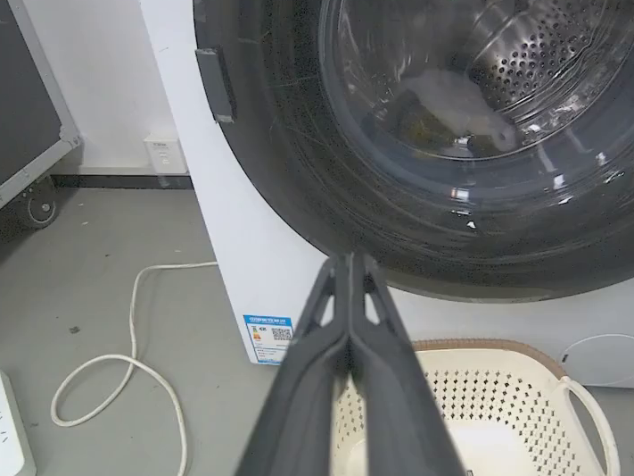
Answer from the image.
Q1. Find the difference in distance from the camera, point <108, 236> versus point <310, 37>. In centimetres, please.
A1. roughly 71.2 centimeters

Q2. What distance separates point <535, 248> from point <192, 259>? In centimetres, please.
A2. roughly 73.7 centimeters

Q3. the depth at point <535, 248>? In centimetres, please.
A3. roughly 40.7 centimeters

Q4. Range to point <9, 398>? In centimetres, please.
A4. roughly 71.4 centimeters

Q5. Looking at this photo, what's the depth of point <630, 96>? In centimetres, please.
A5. roughly 37.0 centimeters

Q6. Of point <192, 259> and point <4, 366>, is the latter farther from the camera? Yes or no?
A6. no

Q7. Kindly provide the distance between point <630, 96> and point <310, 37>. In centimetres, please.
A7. roughly 29.5 centimeters

